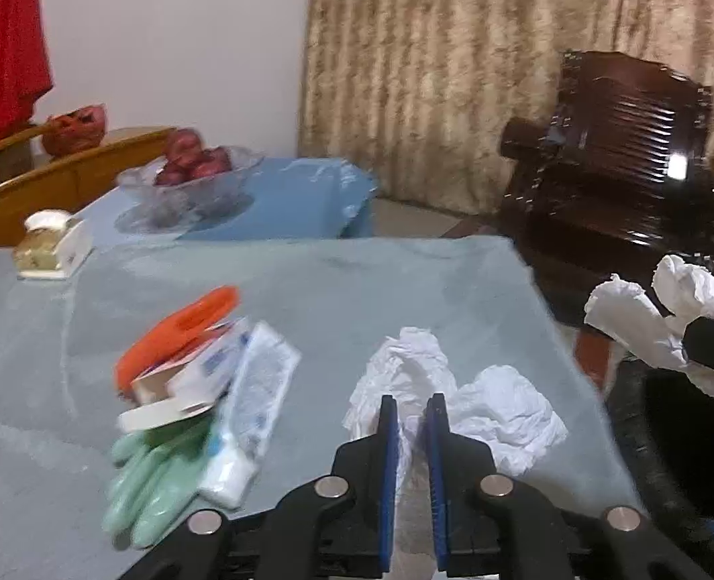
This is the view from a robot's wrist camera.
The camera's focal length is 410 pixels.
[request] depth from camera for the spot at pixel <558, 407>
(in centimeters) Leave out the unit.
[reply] 27.2
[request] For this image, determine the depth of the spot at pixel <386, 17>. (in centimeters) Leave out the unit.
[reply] 190.6
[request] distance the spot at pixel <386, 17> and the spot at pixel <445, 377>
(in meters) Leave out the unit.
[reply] 2.344
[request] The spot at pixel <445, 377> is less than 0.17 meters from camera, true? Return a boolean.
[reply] True
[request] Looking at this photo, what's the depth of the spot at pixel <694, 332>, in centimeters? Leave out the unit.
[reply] 12.0
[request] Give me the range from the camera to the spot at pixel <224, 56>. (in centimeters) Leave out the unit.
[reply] 180.3
